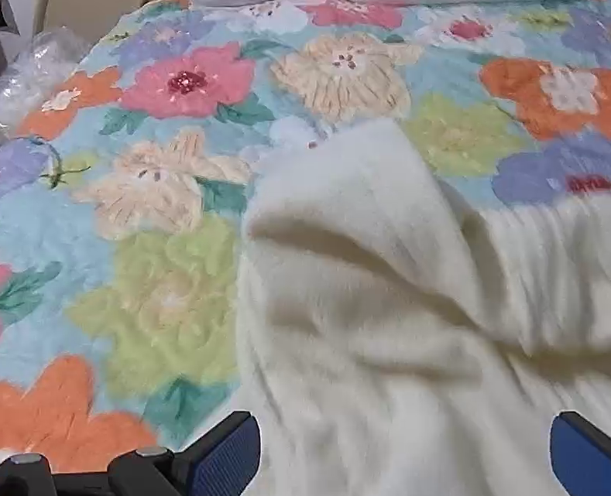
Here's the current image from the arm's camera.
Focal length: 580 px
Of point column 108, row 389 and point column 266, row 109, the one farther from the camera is point column 266, row 109.
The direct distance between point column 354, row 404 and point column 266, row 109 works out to thirty-six centimetres.
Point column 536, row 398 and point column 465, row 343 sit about four centimetres from each other.
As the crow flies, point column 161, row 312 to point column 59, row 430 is eleven centimetres.
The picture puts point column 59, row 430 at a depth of thirty-one centimetres.
